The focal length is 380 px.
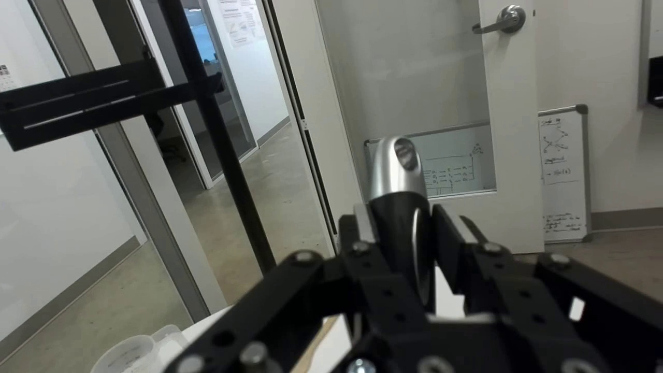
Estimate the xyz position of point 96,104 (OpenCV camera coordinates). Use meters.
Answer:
(-0.330, -0.116, 0.536)

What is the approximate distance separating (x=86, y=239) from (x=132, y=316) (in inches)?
27.21

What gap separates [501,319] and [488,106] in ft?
5.288

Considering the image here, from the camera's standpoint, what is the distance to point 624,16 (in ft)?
4.618

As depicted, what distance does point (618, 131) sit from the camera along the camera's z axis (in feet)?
5.245

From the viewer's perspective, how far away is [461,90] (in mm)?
1596

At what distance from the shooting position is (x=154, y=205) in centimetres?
85.9

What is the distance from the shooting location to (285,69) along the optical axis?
61.68 inches

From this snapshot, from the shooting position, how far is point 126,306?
2170 mm

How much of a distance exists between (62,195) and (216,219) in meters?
1.087

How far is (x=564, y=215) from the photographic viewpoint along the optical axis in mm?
1800

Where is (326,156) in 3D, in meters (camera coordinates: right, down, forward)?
(-0.022, -0.134, 1.710)

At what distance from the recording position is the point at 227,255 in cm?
247.4

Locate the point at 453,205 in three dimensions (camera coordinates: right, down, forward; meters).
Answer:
(0.580, 0.090, 1.791)

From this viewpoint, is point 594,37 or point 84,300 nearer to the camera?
point 594,37

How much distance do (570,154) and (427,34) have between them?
82.3 centimetres

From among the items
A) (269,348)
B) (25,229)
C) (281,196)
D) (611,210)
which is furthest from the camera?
(281,196)

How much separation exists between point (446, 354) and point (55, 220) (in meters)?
2.702

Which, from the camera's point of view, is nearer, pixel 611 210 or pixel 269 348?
pixel 269 348

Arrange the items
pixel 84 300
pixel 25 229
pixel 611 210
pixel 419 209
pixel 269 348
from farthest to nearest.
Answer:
pixel 84 300 → pixel 25 229 → pixel 611 210 → pixel 419 209 → pixel 269 348

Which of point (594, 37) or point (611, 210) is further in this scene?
point (611, 210)

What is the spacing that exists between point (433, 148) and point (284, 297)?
5.771 feet

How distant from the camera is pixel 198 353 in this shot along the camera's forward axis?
81mm
